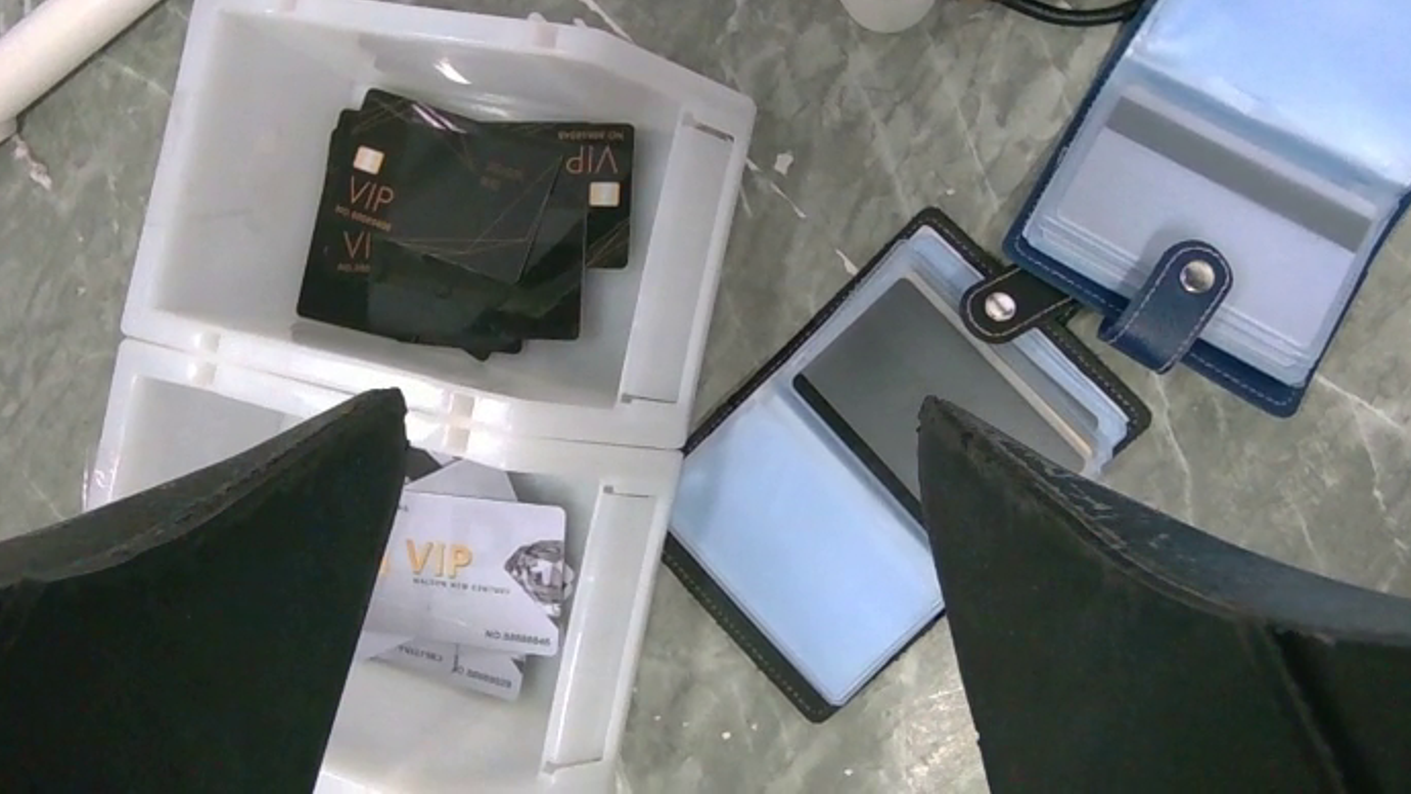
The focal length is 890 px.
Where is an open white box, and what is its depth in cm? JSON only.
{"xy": [240, 76], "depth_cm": 29.4}
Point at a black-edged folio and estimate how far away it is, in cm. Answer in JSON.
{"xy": [896, 490], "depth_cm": 29.7}
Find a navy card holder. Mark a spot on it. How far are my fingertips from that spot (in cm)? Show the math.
Where the fingertips would meet: at (658, 412), depth ≈ 14.9 cm
Navy card holder: at (1264, 76), depth ≈ 28.1 cm
Forward = object depth - fingertip depth = 28.1 - 14.9 = 13.2 cm
Right of the fingertips ≈ 18.9 cm
Down from the fingertips ≈ -9.2 cm
Total distance = sqrt(forward^2 + right^2 + down^2) = sqrt(13.2^2 + 18.9^2 + (-9.2)^2) = 24.8 cm
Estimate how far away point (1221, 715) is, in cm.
6.3
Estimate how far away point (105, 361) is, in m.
0.38
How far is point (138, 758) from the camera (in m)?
0.08
